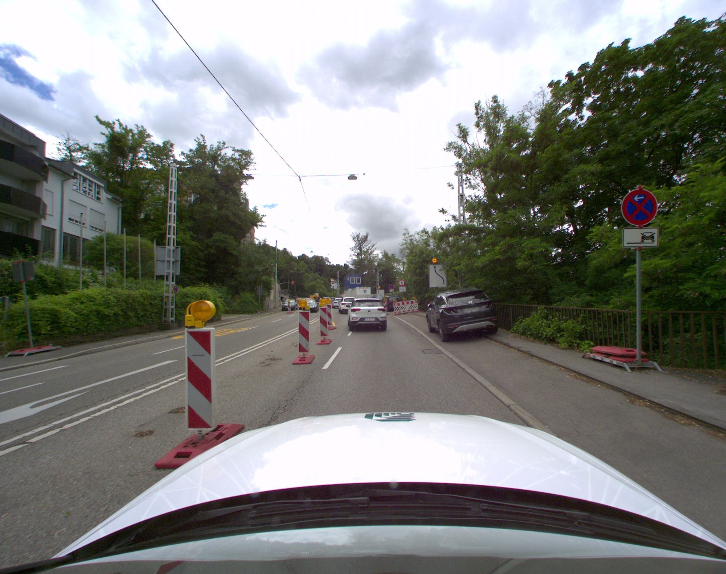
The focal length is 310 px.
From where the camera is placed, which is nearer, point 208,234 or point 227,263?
point 227,263

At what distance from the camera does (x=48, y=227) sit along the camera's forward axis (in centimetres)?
2528

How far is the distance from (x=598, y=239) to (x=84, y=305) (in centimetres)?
1770

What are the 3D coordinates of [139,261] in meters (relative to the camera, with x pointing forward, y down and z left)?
(23.90, -1.86, 16.28)

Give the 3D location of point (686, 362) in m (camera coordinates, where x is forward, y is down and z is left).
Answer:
(5.73, 1.52, -6.65)

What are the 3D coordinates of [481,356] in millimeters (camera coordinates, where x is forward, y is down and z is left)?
(7242, 1678, -2940)

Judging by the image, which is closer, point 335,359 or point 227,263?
point 335,359

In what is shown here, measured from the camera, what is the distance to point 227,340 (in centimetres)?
1251

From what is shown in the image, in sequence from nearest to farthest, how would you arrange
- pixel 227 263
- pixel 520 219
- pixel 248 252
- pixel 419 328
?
pixel 520 219
pixel 419 328
pixel 248 252
pixel 227 263

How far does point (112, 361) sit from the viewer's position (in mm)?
8868

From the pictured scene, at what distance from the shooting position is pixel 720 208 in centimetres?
486

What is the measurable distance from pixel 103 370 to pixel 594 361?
414 inches

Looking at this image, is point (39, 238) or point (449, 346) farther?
point (39, 238)

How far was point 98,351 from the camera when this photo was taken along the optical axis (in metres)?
11.5

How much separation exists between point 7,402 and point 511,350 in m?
9.63

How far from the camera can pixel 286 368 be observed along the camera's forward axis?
704 cm

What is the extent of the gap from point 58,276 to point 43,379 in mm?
14035

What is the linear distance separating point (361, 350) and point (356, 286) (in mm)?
50571

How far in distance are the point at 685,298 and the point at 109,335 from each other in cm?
1953

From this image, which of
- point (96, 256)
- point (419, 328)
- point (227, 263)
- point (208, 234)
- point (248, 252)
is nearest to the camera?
point (419, 328)

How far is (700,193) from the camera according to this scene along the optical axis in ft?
17.2

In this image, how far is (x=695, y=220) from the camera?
508 centimetres

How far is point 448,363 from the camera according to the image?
680 centimetres
